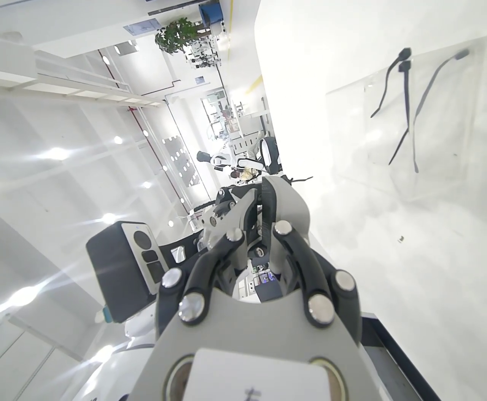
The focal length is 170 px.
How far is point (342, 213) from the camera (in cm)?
30.2
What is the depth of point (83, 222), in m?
3.778
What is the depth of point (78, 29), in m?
3.438
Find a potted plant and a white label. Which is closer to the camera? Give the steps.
Potted plant: pixel (181, 32), depth ≈ 412.6 cm
White label: pixel (220, 375), depth ≈ 4.4 cm
Comparison: 4.4 < 412.6
Closer: white label
